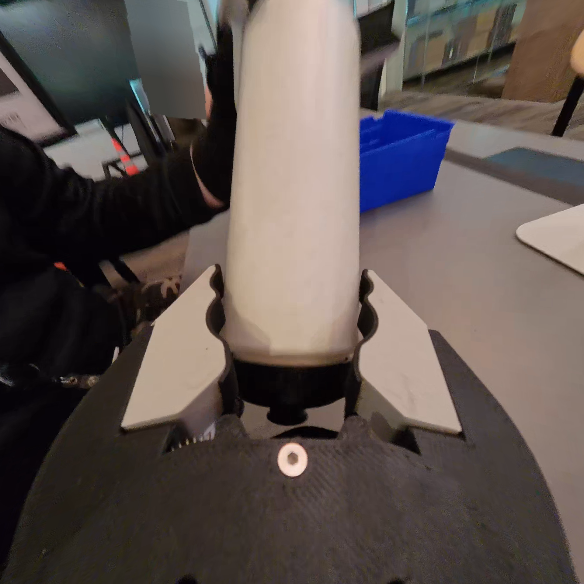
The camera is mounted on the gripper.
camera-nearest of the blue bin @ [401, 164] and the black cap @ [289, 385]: black cap
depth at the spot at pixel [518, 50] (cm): 236.8
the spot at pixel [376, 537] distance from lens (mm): 40
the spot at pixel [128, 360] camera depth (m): 0.075
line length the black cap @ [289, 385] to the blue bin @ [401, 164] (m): 0.420
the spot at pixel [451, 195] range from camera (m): 0.419
